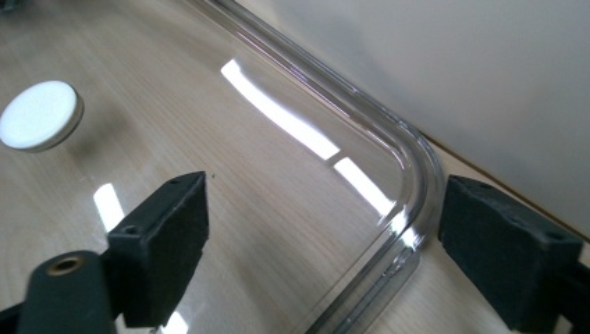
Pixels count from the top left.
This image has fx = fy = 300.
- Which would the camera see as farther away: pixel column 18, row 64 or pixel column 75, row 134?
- Pixel column 18, row 64 is the more distant one.
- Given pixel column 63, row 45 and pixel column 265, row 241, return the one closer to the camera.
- Pixel column 265, row 241 is closest.
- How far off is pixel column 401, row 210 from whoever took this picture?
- Depth: 10.2 centimetres.
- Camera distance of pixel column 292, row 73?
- Close to 15.7 centimetres.
